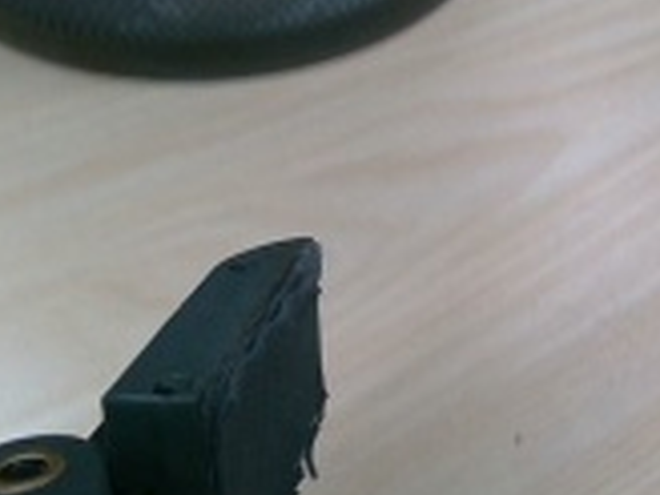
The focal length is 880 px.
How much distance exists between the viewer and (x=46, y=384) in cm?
19.7

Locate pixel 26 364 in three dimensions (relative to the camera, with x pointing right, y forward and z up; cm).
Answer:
(-6.3, 20.0, -2.5)

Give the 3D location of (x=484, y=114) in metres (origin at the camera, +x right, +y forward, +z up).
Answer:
(0.043, 0.237, 0.036)

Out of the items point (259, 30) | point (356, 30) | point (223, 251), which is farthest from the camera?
point (356, 30)

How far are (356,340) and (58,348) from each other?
0.209 feet

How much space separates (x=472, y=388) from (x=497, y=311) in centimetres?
2.1

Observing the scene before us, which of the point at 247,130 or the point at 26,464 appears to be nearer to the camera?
the point at 26,464

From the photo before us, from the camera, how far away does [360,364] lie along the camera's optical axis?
7.69 inches

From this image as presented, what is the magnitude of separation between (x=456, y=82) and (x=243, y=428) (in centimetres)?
18.3

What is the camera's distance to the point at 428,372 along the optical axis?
193mm

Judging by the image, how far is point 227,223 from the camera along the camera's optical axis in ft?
0.72

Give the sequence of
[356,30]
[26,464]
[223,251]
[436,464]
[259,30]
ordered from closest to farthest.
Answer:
[26,464]
[436,464]
[223,251]
[259,30]
[356,30]

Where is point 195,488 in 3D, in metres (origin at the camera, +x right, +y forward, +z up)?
(-0.011, 0.074, -0.020)

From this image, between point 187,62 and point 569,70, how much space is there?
0.11 meters

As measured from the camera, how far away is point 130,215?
221 mm

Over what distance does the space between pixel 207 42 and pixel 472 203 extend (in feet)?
0.27

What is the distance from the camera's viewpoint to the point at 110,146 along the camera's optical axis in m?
0.23

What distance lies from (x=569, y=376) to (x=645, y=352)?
2.0 cm

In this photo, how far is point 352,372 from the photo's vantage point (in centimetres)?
19.5

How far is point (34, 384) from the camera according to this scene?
19.7 centimetres

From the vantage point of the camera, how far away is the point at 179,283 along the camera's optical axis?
0.689 feet

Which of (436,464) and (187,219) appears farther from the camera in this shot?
(187,219)

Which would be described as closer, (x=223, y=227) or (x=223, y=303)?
(x=223, y=303)
